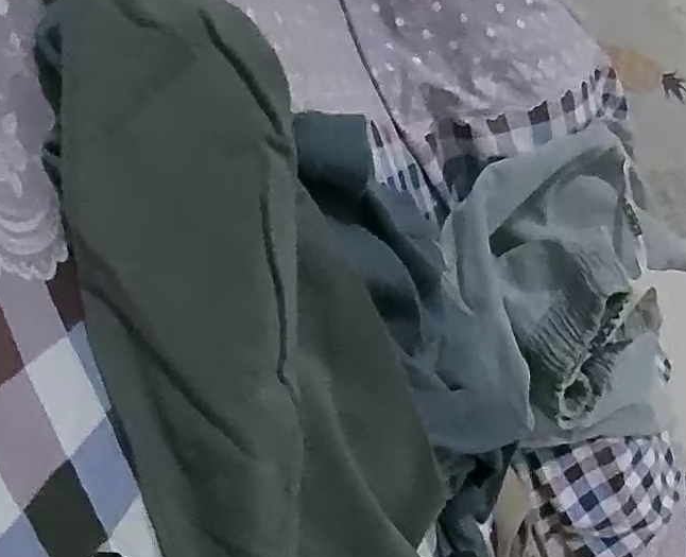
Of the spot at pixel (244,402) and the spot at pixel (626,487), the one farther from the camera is the spot at pixel (626,487).
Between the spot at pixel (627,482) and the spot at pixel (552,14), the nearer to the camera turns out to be the spot at pixel (552,14).
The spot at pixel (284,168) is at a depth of nineteen centimetres.
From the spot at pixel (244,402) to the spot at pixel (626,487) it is seventy-nine centimetres.
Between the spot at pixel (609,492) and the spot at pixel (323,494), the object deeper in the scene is the spot at pixel (609,492).
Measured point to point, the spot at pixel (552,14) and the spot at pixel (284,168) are fifty-nine centimetres apart.
